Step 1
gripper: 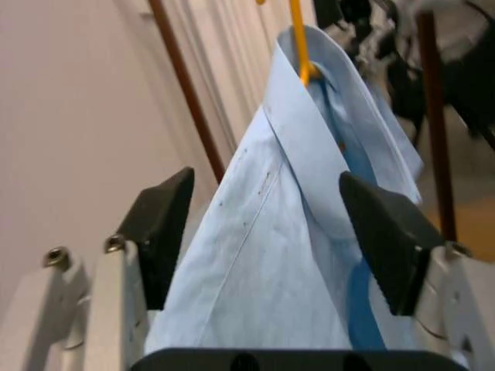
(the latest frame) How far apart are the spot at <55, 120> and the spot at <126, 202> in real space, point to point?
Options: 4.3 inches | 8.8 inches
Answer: 8.8 inches
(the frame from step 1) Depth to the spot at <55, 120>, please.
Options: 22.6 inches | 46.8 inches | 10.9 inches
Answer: 22.6 inches
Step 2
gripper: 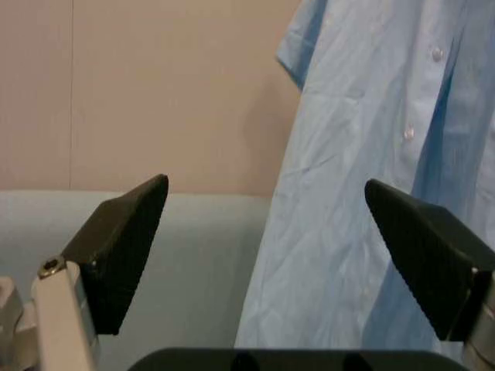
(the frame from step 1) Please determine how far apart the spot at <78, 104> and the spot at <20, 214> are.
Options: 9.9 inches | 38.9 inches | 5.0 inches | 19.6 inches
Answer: 9.9 inches
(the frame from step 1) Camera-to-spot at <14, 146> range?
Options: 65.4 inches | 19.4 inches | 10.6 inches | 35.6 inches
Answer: 19.4 inches
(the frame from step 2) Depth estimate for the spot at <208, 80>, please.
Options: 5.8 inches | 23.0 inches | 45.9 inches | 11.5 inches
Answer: 23.0 inches
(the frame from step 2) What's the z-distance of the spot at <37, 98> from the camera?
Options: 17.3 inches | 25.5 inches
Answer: 17.3 inches
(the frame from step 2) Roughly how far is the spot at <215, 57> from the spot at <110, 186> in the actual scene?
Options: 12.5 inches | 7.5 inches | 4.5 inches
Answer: 12.5 inches
